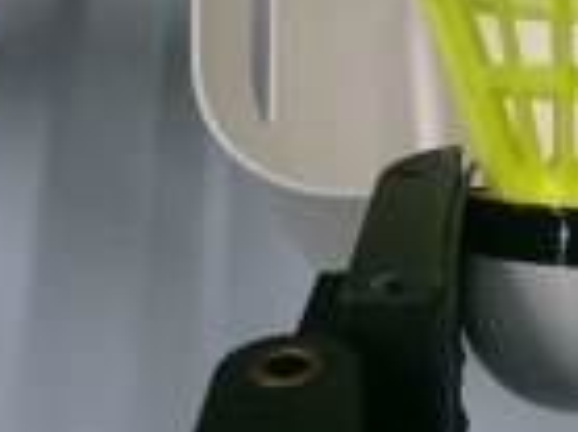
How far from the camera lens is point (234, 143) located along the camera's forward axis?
7.61 inches

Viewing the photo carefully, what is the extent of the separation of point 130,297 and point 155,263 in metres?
0.014

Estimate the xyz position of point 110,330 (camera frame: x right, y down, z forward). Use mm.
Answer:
(-61, 40, 344)

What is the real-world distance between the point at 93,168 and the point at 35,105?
0.134 ft

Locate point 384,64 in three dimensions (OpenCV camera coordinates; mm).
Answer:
(38, -60, 357)

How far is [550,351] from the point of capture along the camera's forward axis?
86 mm

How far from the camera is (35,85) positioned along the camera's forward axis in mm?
395

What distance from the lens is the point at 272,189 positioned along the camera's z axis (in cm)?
18.8

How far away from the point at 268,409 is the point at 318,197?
0.117m

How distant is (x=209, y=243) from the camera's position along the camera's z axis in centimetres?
34.9

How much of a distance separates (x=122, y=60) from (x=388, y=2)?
112 millimetres

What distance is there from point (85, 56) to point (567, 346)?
339 mm

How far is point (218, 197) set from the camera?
1.170ft

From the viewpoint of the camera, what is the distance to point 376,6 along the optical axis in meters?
0.361

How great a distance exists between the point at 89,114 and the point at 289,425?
0.335 metres

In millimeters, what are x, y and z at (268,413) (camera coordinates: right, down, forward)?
(-1, 13, 64)

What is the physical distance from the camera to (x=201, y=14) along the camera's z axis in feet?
0.668

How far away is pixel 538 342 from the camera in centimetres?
8.6
